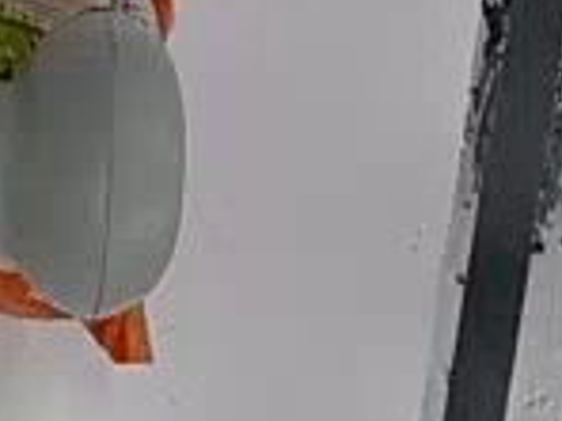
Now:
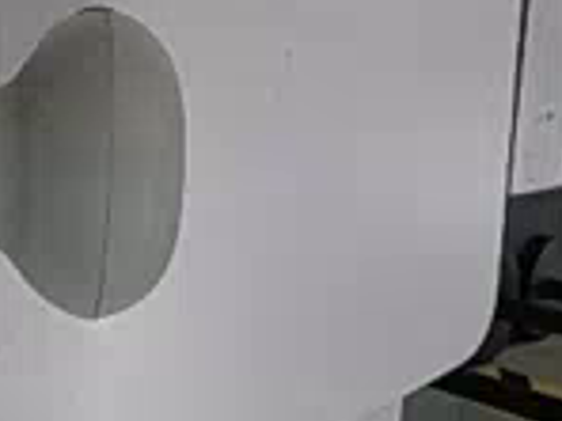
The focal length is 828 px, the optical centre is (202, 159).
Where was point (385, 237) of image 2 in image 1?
out of view
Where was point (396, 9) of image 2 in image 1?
out of view
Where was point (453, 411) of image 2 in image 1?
out of view
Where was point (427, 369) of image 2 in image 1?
out of view
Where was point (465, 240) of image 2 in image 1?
out of view
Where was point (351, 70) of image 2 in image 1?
out of view
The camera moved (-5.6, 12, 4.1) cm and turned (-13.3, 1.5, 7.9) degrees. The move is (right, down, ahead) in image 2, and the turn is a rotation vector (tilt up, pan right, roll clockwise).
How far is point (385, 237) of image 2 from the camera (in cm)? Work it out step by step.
In image 1: out of view, so can't triangulate
Estimated depth ≈ 40.8 cm
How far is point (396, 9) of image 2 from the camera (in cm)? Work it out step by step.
In image 1: out of view, so can't triangulate
Estimated depth ≈ 39.1 cm
